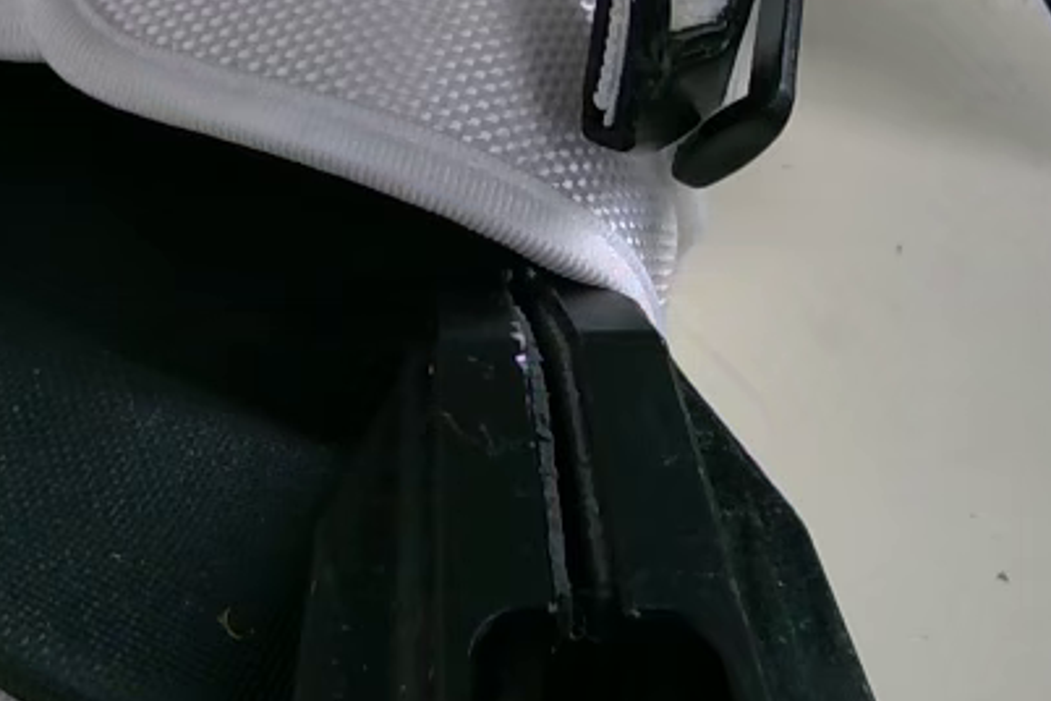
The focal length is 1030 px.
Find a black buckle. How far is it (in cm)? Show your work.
Pixel: (678, 69)
Edge pixels: (595, 29), (798, 49)
Span in the image = sqrt((798 - 595)**2 + (49 - 29)**2) = 204 px
Actual span ~ 1.7 cm
Depth = focal length * actual span / span in the image = 1030 * 1.7 / 204 = 8.6 cm
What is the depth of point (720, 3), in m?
0.083
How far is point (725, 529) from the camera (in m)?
0.063
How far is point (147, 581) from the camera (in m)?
0.083
